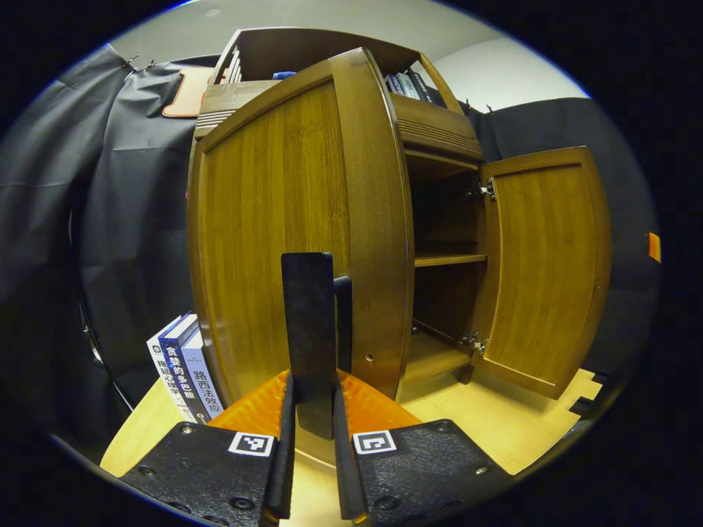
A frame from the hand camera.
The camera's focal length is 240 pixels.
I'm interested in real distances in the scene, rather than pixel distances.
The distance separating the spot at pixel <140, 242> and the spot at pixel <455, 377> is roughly 96 centimeters.
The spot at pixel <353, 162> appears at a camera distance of 13 centimeters.
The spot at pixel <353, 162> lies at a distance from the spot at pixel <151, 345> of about 41 centimeters.
